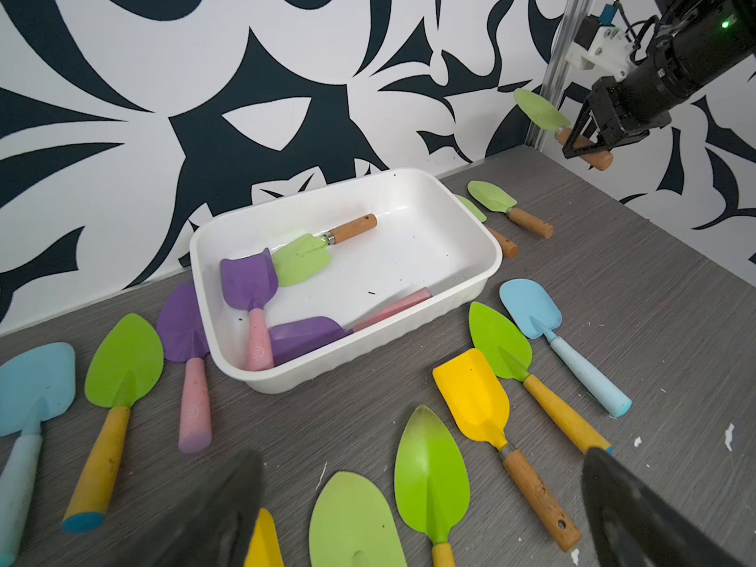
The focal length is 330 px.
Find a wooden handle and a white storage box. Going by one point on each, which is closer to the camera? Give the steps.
Wooden handle: pixel (354, 229), depth ≈ 51.3 cm
White storage box: pixel (495, 255), depth ≈ 42.9 cm
Depths: 42.9 < 51.3
Closer to the camera: white storage box
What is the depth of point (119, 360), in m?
0.37
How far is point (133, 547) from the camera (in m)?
0.06
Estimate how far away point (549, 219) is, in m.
0.61
